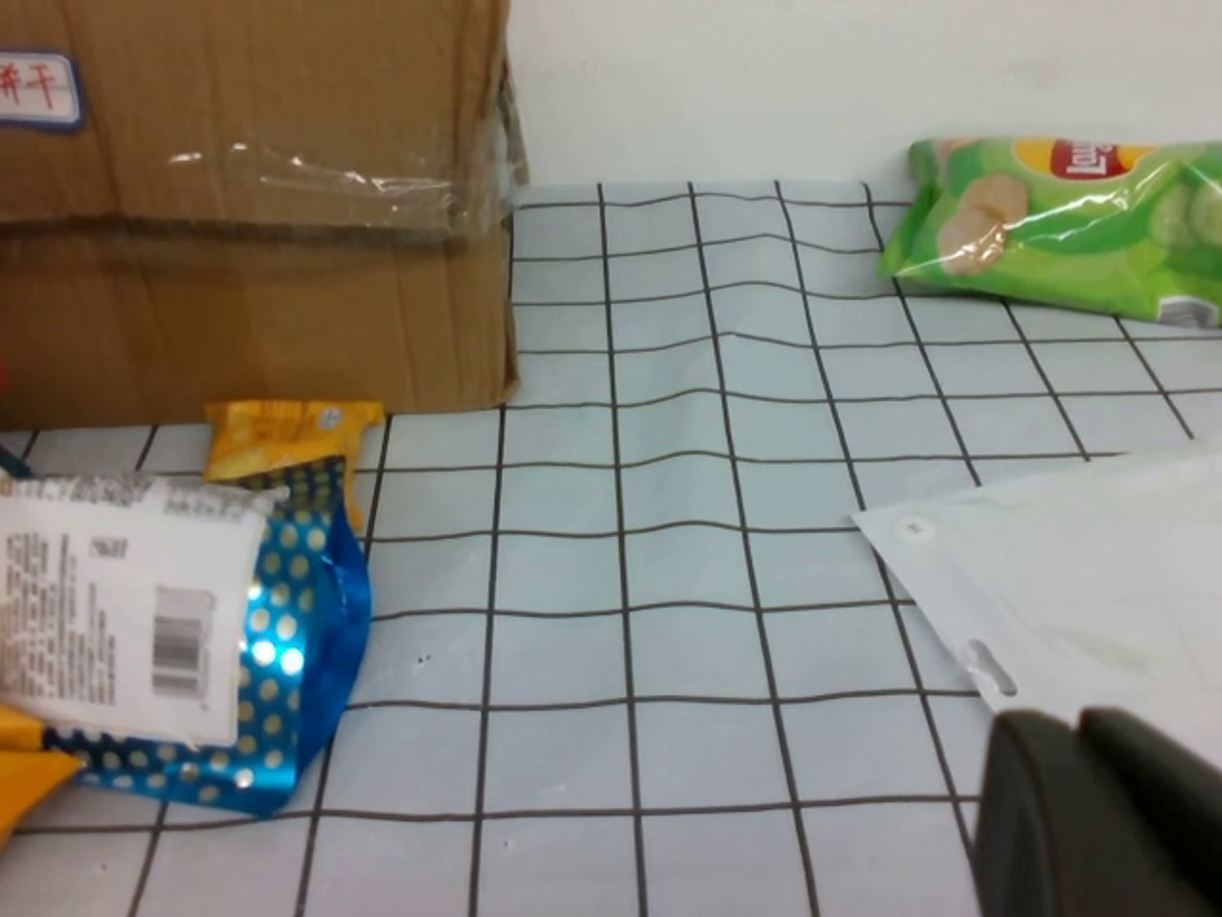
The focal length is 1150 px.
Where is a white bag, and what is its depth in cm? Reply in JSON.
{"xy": [1089, 575], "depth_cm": 44.4}
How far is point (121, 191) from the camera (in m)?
0.396
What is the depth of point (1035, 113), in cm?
61.5
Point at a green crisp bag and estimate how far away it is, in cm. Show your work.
Location: (1070, 218)
Opposite edges: (1050, 305), (1054, 138)
Span in the image = sqrt((1054 - 1050)^2 + (305 - 138)^2) = 167 px
Real span ≈ 7.8 cm
Depth = focal length * real span / span in the image = 1150 * 7.8 / 167 = 53.7 cm
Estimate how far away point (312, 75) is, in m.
0.373
